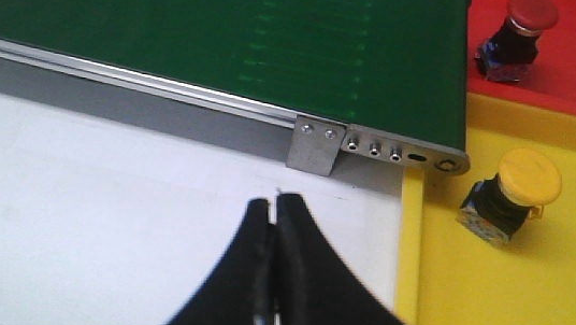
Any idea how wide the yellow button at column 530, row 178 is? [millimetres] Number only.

36

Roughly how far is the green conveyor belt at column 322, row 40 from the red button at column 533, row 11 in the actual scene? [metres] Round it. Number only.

0.16

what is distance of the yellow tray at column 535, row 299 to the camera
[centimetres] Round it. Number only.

35

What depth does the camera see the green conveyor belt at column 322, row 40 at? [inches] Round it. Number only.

15

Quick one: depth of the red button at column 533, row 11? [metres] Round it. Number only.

0.40

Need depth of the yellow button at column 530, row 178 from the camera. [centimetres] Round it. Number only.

32

